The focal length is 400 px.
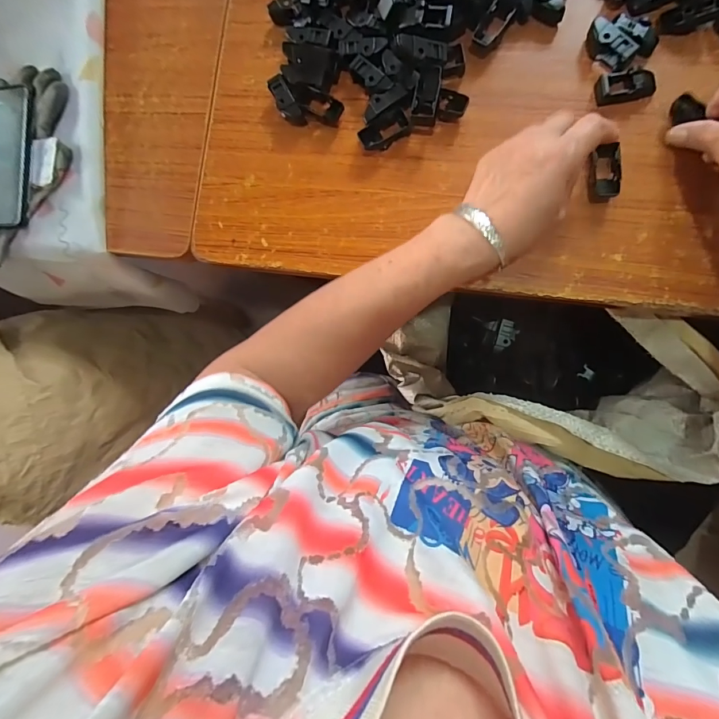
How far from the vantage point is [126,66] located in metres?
0.443

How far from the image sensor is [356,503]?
0.235 m

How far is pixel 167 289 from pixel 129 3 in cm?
32.6

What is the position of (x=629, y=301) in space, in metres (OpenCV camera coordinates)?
(0.244, -0.054, 0.331)

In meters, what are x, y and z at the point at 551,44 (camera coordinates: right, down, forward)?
(0.187, -0.306, 0.337)

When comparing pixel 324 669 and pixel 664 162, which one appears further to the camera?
pixel 664 162

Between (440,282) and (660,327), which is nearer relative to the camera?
(440,282)

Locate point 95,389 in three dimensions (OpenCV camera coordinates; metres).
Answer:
(-0.352, 0.033, 0.583)

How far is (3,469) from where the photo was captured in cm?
49.3

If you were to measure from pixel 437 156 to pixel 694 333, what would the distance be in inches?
11.96

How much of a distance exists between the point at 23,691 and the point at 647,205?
0.465m

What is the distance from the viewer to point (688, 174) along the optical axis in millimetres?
315

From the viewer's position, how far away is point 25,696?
0.130m

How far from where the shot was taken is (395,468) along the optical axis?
25.9 centimetres

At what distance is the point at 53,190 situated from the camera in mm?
459

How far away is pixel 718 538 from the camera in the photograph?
799mm

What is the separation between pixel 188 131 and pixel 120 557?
421 mm

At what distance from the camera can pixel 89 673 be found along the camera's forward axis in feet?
0.463

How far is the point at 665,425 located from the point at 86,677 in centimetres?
49.0

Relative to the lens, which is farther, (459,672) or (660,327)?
(660,327)

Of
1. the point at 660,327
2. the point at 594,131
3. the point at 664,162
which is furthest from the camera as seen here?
the point at 660,327

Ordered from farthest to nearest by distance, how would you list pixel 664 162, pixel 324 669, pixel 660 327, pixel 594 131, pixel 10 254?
pixel 10 254 > pixel 660 327 > pixel 664 162 > pixel 594 131 > pixel 324 669

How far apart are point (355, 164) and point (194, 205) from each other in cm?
17.8
